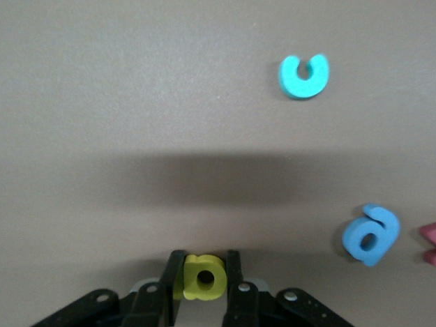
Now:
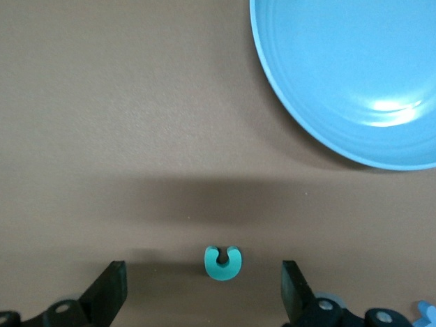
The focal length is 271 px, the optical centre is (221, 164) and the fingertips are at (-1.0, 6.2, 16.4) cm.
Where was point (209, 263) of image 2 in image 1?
[288, 74]
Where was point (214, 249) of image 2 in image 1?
[293, 55]
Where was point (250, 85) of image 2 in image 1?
out of view
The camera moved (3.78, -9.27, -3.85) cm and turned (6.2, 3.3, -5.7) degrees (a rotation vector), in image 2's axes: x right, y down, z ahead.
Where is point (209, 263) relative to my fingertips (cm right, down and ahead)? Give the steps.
Same point in image 1: (288, 74)
Lens distortion: small
With the camera's turn undone = (288, 74) rotated by (-6.2, -3.3, 5.7) degrees = (277, 112)
Shift in y = 112 - 263 = -151 px
Pixels from centre = 112 - 164 = -52 px
Depth = (focal length · move down - pixels from centre · move ahead) / shift = (271 · (-9.27) - (-52) · (-3.85)) / (-151) = (-2512.17 - 200.2) / (-151) = -2712.37 / (-151) = 18.0 cm
Right of the camera = (x - centre x) · depth / focal length = (209 - 221) · 18.0 / 271 = -0.8 cm
Down from the camera = (y - centre y) · depth / focal length = (263 - 164) · 18.0 / 271 = 6.6 cm
From the fingertips = (right, down, depth) - fingertips = (-0.8, 6.6, 18.0) - (-1.0, 6.2, 16.4) = (0.2, 0.4, 1.6) cm
If I closed now, would that point be between the fingertips? maybe
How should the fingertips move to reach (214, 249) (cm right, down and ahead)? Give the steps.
Same point in image 1: (293, 55)
Lens distortion: small
With the camera's turn undone = (293, 55) rotated by (-6.2, -3.3, 5.7) degrees = (283, 95)
Shift in y = 95 - 249 = -154 px
Pixels from centre = 95 - 164 = -69 px
Depth = (focal length · move down - pixels from centre · move ahead) / shift = (271 · (-9.27) - (-69) · (-3.85)) / (-154) = (-2512.17 - 265.65) / (-154) = -2777.82 / (-154) = 18.0 cm
Right of the camera = (x - centre x) · depth / focal length = (214 - 221) · 18.0 / 271 = -0.5 cm
Down from the camera = (y - centre y) · depth / focal length = (249 - 164) · 18.0 / 271 = 5.6 cm
From the fingertips = (right, down, depth) - fingertips = (-0.5, 5.6, 18.0) - (-1.0, 6.2, 16.4) = (0.5, -0.6, 1.6) cm
If I closed now, would that point be between the fingertips? no
